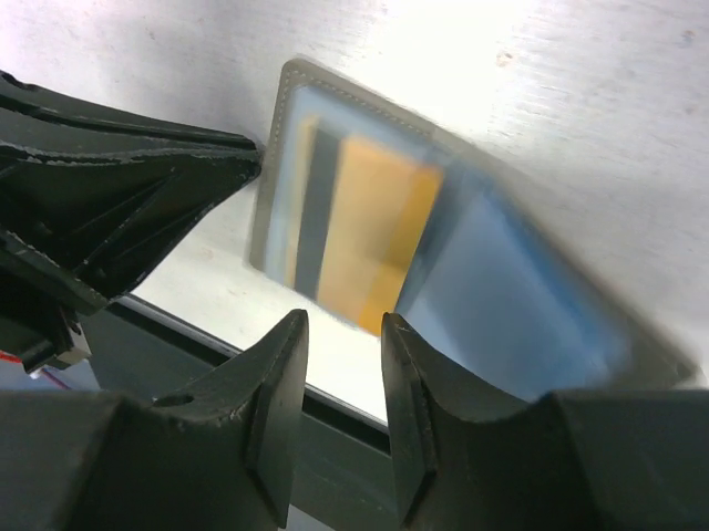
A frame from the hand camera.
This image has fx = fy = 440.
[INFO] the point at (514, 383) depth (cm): 17.8
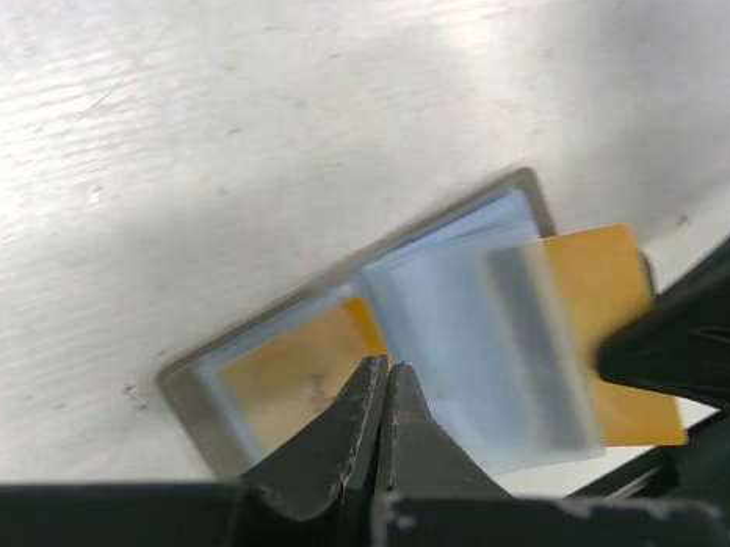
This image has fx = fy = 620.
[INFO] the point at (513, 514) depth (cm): 3.1
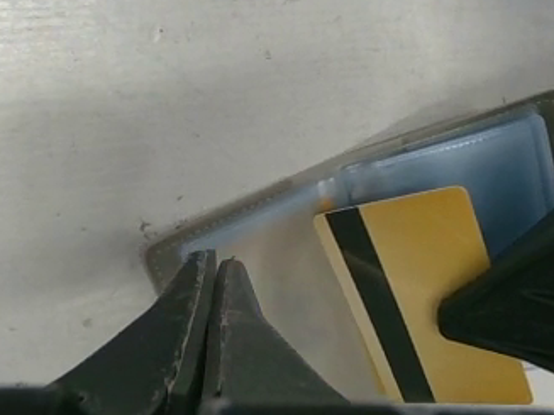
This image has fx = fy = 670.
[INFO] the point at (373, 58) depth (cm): 23.8
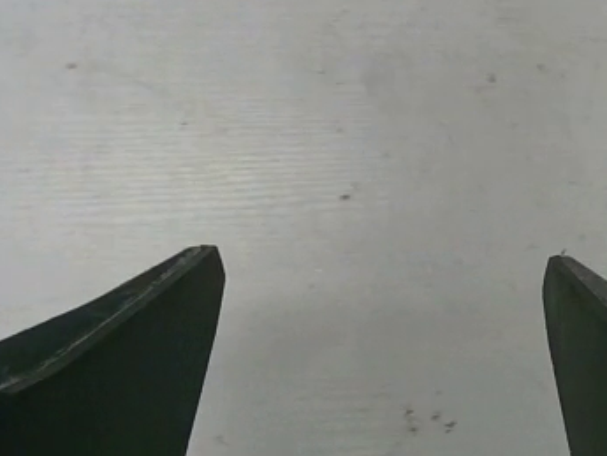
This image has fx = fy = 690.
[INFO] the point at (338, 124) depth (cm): 29.9
